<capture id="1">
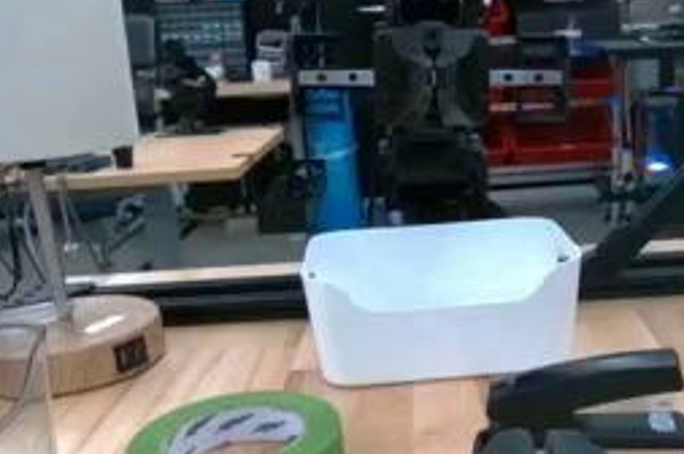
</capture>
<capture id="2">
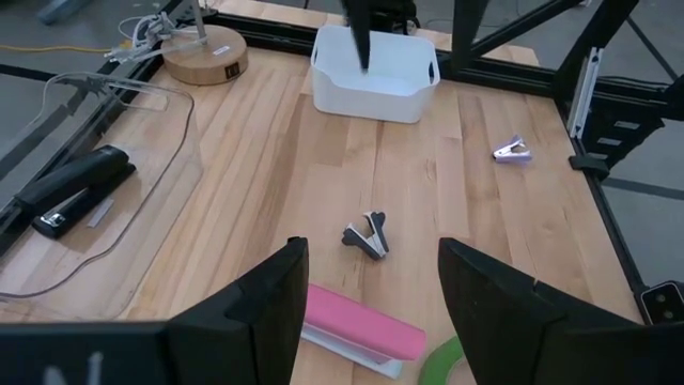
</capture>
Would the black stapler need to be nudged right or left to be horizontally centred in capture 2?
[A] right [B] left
[A] right
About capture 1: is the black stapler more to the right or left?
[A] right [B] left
[A] right
